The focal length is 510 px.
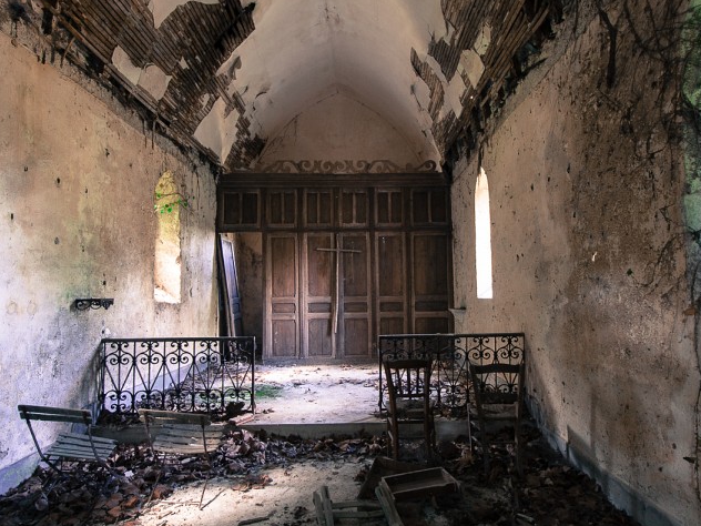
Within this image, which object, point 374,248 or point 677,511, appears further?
point 374,248

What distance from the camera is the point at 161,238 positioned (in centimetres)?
829

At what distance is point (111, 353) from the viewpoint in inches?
238

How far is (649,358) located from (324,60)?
28.5 ft

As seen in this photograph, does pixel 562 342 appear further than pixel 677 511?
Yes

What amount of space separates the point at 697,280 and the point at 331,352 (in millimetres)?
8305

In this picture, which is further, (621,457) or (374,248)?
(374,248)

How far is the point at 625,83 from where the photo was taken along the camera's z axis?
130 inches

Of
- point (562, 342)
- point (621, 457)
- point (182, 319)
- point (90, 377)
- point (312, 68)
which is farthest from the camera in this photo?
point (312, 68)

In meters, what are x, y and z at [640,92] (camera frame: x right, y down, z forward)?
(1.85, -1.09, 3.13)

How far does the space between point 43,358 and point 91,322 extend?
36.2 inches

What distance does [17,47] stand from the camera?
14.8 ft

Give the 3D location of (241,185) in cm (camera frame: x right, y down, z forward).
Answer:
(-224, -160, 1058)

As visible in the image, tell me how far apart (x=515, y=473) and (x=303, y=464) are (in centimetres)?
198

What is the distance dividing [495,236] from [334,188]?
4678 mm

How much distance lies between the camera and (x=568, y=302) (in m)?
4.34

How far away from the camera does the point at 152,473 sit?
4630 mm

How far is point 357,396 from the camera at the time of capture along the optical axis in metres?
7.13

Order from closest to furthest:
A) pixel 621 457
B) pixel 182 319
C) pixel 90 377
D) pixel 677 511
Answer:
pixel 677 511 < pixel 621 457 < pixel 90 377 < pixel 182 319

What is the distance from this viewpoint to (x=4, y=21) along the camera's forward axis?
4.34 meters

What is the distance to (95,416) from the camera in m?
5.78

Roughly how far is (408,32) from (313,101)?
4299 millimetres

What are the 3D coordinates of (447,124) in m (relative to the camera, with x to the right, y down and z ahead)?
(1.63, -2.31, 8.38)
